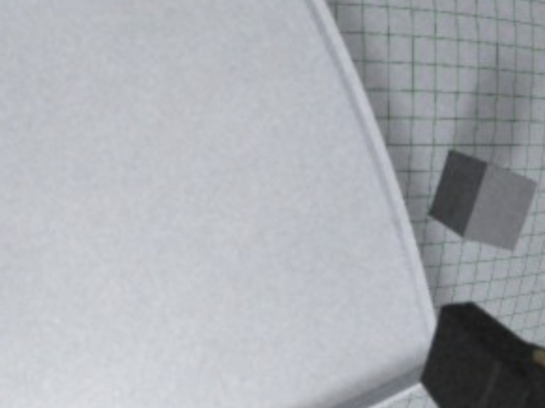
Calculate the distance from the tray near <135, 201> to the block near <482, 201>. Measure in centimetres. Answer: roughly 14.2 cm
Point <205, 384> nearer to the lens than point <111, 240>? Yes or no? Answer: no
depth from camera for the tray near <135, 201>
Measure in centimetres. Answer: roughly 18.5 cm
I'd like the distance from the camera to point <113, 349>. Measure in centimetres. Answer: roughly 20.3 cm
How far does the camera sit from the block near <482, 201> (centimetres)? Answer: roughly 18.3 cm
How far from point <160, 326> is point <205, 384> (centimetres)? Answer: roughly 4.0 cm
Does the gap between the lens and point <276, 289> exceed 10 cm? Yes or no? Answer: yes
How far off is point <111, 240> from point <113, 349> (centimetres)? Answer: roughly 5.5 cm
